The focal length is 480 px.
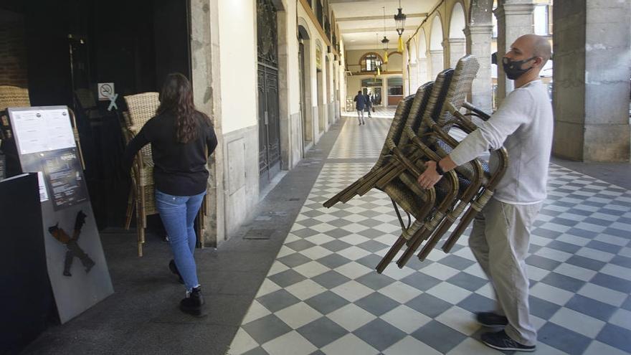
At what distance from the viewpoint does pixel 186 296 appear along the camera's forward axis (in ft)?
10.3

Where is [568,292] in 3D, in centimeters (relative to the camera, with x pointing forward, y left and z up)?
(313, -166, -76)

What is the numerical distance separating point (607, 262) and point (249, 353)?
2.83 metres

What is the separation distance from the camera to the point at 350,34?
30094 mm

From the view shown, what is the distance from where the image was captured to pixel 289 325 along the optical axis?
109 inches

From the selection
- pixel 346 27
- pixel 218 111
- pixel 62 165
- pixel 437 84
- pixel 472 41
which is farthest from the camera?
pixel 346 27

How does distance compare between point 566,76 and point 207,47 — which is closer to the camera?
point 207,47

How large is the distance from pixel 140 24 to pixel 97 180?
1.56 meters

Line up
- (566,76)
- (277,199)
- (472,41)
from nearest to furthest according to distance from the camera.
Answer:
(277,199)
(566,76)
(472,41)

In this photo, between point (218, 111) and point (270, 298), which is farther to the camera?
point (218, 111)

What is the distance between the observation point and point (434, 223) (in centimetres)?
239

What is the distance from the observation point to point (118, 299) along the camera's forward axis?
319 centimetres

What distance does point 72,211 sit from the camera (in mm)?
2914

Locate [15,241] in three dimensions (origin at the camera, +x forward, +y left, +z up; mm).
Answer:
(2377, 1497, -318)

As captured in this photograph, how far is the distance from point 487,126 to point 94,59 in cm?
380

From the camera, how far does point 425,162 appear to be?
2.40 m

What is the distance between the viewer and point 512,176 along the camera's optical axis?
2334mm

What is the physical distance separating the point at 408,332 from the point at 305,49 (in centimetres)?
1029

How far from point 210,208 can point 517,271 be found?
2683 mm

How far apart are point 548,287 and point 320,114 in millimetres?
13078

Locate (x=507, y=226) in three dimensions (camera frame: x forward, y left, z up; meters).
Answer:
(2.35, -0.95, -0.24)

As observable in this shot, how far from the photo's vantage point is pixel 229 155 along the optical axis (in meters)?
4.61

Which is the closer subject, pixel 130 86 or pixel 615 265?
pixel 615 265
